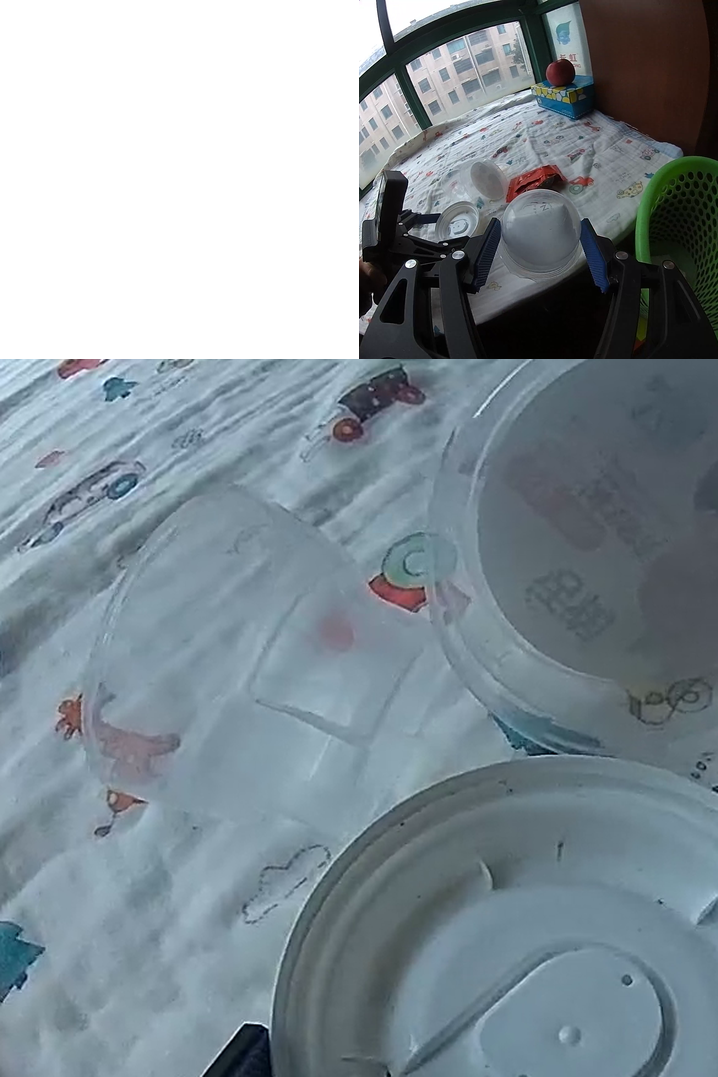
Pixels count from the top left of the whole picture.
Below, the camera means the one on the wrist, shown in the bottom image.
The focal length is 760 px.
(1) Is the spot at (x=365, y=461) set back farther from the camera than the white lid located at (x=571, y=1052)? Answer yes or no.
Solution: Yes.
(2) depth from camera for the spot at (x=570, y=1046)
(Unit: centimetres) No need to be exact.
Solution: 11 cm.
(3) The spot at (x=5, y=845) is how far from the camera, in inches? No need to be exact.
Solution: 7 in.
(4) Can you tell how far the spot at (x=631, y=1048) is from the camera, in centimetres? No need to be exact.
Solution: 11 cm.
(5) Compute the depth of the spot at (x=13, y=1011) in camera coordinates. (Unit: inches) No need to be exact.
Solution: 6 in.
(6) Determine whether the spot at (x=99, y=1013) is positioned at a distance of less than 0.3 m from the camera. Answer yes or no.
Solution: Yes.
